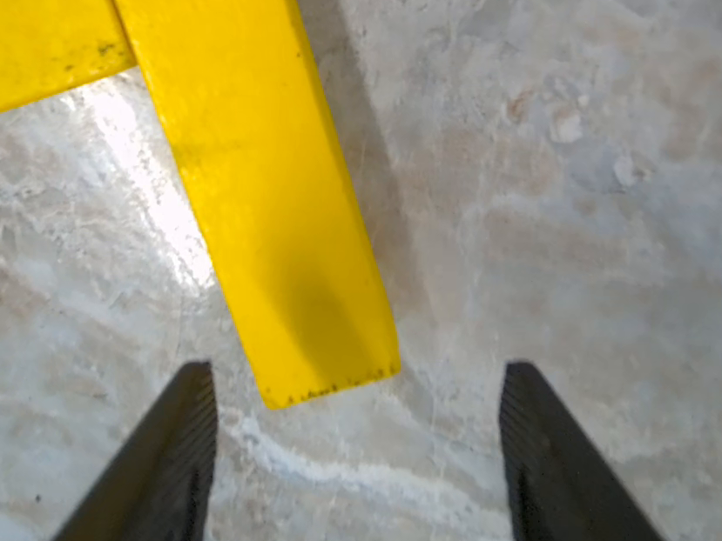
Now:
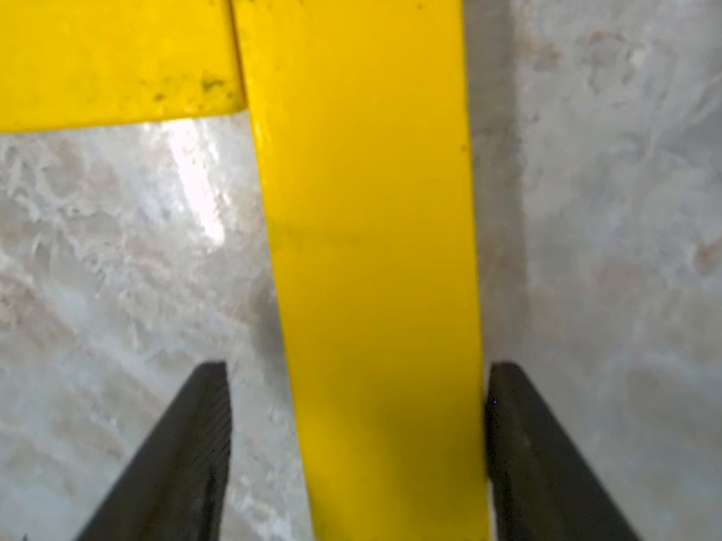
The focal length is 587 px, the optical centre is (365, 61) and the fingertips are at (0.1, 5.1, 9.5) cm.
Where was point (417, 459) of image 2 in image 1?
[322, 305]
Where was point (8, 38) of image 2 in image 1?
out of view
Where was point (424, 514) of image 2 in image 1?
[343, 356]
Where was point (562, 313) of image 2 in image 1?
[423, 181]
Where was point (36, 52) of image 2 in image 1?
out of view
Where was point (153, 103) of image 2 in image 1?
[65, 73]
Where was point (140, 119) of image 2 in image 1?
[58, 89]
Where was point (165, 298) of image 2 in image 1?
[115, 248]
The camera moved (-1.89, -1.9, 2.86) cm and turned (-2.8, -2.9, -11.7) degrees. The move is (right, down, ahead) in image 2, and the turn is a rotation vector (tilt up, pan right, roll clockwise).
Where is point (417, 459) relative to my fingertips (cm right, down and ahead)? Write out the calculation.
In image 1: (322, 305)
Lens distortion: small
Corrected for the turn = (322, 305) rotated by (2.8, 2.9, 11.7) degrees = (308, 261)
Shift in y = 261 − 459 = -198 px
Pixels from centre = 261 − 61 = 200 px
Depth = (focal length × move down − pixels from centre × move ahead) / shift = (587 × (-1.9) − 200 × 2.86) / (-198) = (-1115.3 − 572) / (-198) = -1687.3 / (-198) = 8.5 cm
Right of the camera ≈ 0.8 cm
Down from the camera ≈ 5.4 cm
From the fingertips = (right, down, depth) − fingertips = (0.8, 5.4, 8.5) − (0.1, 5.1, 9.5) = (0.7, 0.3, -1.0) cm
Between the fingers? yes
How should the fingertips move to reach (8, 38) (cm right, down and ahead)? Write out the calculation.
In image 1: out of view, so can't triangulate
Depth ≈ 7.9 cm
Right of the camera = (x − centre x) × depth / focal length = (8 − 365) × 7.9 / 587 = -4.8 cm
Down from the camera = (y − centre y) × depth / focal length = (38 − 61) × 7.9 / 587 = -0.3 cm
From the fingertips = (right, down, depth) − fingertips = (-4.8, -0.3, 7.9) − (0.1, 5.1, 9.5) = (-4.9, -5.4, -1.6) cm
Between the fingers? no
